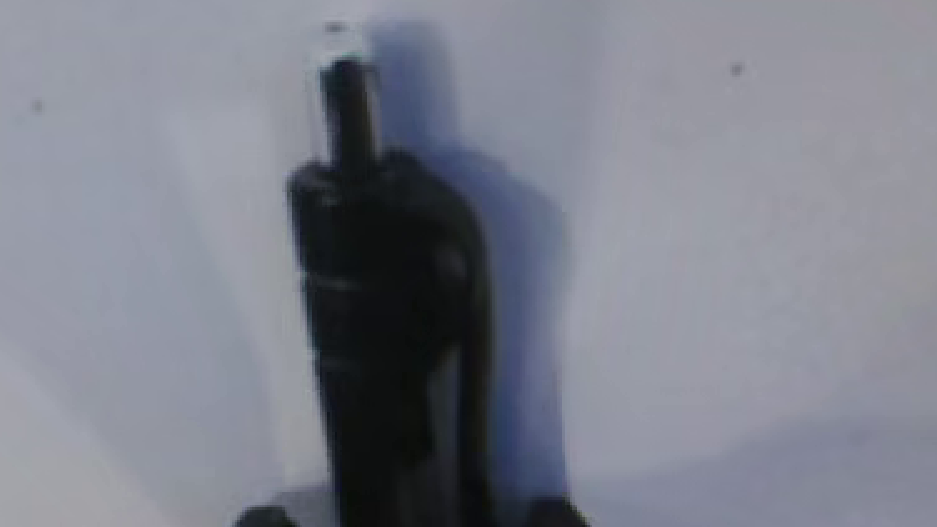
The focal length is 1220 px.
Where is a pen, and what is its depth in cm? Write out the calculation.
Location: (388, 238)
Opposite edges: (336, 490), (484, 467)
Size in pixels = √((484 - 336)² + (490 - 467)²) = 150 px
Real size ≈ 1.3 cm
Distance = focal length × real size / size in pixels = 1220 × 1.3 / 150 = 10.6 cm
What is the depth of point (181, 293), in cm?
11.1
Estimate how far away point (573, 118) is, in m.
0.10
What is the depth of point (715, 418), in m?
0.11
